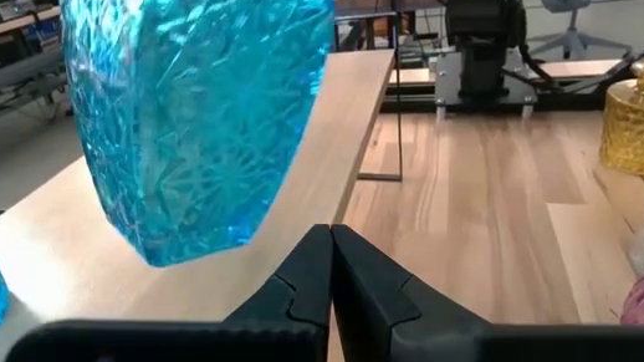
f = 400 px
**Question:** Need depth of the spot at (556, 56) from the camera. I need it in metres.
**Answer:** 2.814 metres

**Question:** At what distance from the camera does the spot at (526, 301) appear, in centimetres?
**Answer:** 30.7 centimetres

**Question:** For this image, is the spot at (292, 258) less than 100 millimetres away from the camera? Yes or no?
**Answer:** yes

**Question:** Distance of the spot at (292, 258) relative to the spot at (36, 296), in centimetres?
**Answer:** 14.5 centimetres

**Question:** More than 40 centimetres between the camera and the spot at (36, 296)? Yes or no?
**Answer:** no

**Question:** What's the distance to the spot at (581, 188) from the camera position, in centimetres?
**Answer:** 40.8 centimetres

